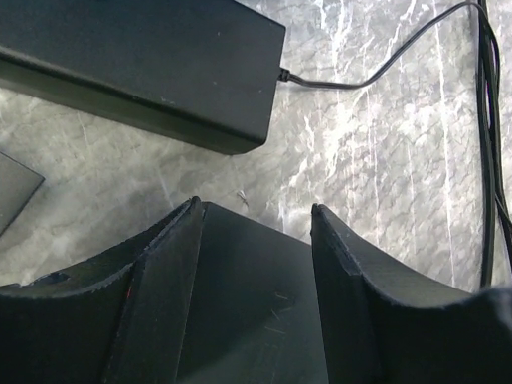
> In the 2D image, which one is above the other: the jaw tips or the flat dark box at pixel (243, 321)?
The jaw tips
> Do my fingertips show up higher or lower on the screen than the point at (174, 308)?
Higher
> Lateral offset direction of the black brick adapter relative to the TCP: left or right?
Left
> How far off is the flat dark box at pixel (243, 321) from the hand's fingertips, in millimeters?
~51 mm
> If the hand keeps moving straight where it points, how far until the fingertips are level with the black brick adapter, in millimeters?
~35 mm
